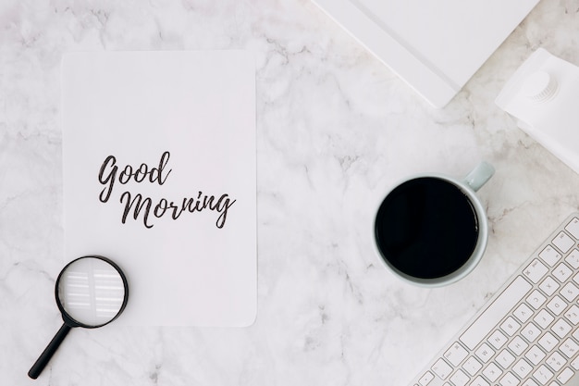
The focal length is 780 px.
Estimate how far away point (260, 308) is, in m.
0.699
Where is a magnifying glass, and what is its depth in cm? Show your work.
Position in the image: (85, 300)
Edge pixels: (30, 377), (113, 262)
Apparent size = sqrt((113 - 30)^2 + (377 - 262)^2) = 142 px
Physical size ≈ 12.6 cm
Distance = focal length * physical size / apparent size = 780 * 12.6 / 142 = 69.2 cm
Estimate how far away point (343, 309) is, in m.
0.696
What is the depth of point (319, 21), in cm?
69.7
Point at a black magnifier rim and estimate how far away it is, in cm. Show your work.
Position in the image: (72, 319)
Edge pixels: (62, 317), (119, 267)
Apparent size = sqrt((119 - 62)^2 + (317 - 267)^2) = 76 px
Physical size ≈ 6.7 cm
Distance = focal length * physical size / apparent size = 780 * 6.7 / 76 = 68.8 cm
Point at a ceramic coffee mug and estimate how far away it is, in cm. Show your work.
Position in the image: (433, 227)
Edge pixels: (391, 270), (492, 167)
Apparent size = sqrt((492 - 391)^2 + (270 - 167)^2) = 144 px
Physical size ≈ 12.2 cm
Distance = focal length * physical size / apparent size = 780 * 12.2 / 144 = 66.1 cm
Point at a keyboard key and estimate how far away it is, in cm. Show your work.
Position in the image: (495, 312)
Edge pixels: (464, 344), (539, 263)
Apparent size = sqrt((539 - 464)^2 + (344 - 263)^2) = 110 px
Physical size ≈ 9.4 cm
Distance = focal length * physical size / apparent size = 780 * 9.4 / 110 = 66.7 cm
